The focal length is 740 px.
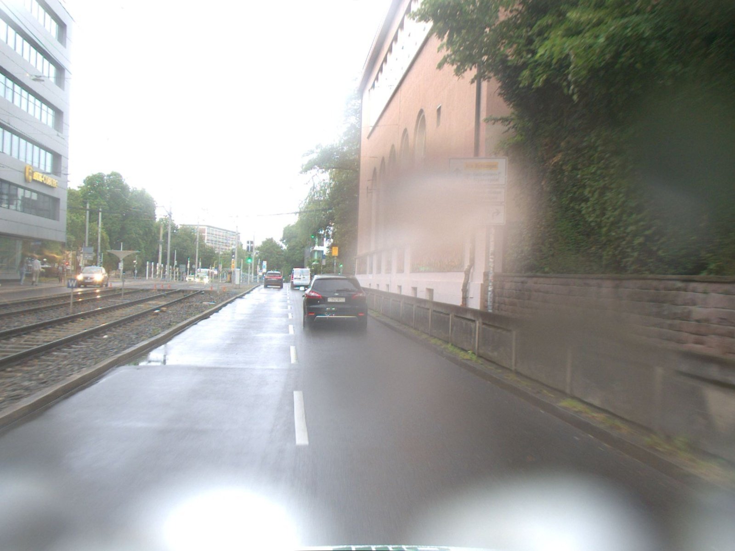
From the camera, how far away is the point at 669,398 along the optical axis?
6725 mm

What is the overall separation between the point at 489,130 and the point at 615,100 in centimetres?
809

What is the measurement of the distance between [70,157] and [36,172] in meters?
7.32

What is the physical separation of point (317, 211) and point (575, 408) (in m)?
67.9

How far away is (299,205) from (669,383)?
7233 centimetres

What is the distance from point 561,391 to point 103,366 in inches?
258

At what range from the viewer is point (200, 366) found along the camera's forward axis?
11.8 meters

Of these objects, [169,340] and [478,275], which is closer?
[169,340]

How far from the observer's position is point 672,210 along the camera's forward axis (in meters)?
11.2

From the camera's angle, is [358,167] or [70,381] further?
[358,167]

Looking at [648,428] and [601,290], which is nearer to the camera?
[648,428]

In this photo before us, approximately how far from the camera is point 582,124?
1429 centimetres

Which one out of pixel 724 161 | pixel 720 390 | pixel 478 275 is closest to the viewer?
pixel 720 390

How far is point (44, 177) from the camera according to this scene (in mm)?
49729

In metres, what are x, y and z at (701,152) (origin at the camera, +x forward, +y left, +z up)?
(10.38, -4.63, 1.63)

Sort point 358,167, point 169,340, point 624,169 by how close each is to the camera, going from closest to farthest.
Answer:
point 624,169, point 169,340, point 358,167

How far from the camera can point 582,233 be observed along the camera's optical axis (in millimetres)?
14631

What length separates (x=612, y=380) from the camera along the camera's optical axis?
790cm

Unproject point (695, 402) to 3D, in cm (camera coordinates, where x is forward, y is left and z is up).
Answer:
(631, -276, -102)

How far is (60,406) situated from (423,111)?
81.5 ft

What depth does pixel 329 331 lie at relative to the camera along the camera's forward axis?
19.7m

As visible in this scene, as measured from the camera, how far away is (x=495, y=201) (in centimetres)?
1879

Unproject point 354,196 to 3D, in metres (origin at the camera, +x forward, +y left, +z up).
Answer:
(66.01, 1.12, 6.72)
